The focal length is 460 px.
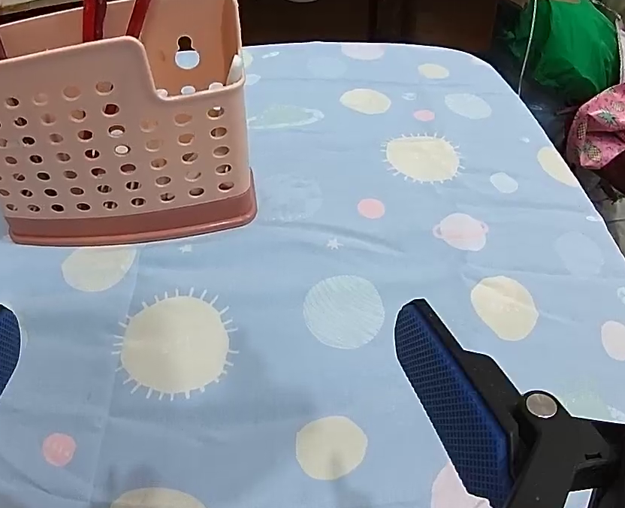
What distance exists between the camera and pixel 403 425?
22.9 cm

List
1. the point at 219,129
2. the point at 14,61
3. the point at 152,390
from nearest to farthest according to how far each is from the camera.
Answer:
the point at 14,61, the point at 152,390, the point at 219,129

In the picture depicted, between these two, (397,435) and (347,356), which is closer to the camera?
(397,435)

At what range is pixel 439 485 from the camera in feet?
0.683

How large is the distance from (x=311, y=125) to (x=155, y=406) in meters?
0.264

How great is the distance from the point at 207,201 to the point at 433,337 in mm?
220

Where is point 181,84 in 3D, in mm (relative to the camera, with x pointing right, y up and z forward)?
(-84, 111, 283)

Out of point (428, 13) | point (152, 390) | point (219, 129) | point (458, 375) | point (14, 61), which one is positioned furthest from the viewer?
point (428, 13)

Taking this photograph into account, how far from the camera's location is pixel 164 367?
0.797 feet

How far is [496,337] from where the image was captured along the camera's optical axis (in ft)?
0.862

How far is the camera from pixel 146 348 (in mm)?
249

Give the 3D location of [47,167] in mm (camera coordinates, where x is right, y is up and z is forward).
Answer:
(-159, 50, 245)

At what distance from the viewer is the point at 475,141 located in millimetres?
385

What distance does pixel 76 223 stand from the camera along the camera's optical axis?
0.284 metres

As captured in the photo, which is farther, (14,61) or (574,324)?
(574,324)

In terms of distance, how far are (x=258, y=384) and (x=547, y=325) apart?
0.181 metres

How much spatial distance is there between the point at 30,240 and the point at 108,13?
171mm

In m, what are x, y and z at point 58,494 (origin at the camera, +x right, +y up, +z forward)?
(-0.118, -0.129, 0.189)

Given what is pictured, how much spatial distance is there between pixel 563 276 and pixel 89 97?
0.321 m

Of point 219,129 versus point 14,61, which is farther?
point 219,129

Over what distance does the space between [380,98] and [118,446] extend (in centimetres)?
36.4

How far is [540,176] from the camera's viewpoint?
14.16 inches

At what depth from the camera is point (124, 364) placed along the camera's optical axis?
242 millimetres
